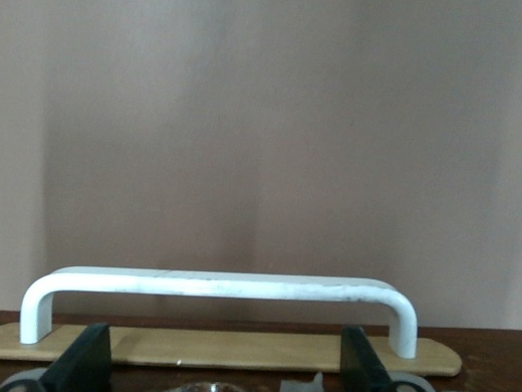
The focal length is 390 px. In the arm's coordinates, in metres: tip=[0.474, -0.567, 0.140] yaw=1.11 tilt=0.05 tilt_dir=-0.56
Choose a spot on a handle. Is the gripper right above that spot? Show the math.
Handle: at (83, 279)
Where the gripper would land: (226, 346)
Error right in the image ≈ -0.061 m
Error up in the image ≈ 0.028 m
Image right, in the arm's axes = (cos(yaw), sin(yaw)) = (cos(1.11), sin(1.11)) = (0.445, 0.896)
Image up, in the arm's axes = (-sin(yaw), cos(yaw)) = (-0.896, 0.445)
Move = error right × image right + error up × image up = -0.061 × (0.445, 0.896) + 0.028 × (-0.896, 0.445) = (-0.052, -0.042) m
New position = tip + move = (0.474, -0.567) + (-0.052, -0.042) = (0.422, -0.609) m
Distance to move = √((-0.052)² + (-0.042)²) = 0.067 m
Lined up (within 0.02 m)? 0.067 ≥ 0.02, so no
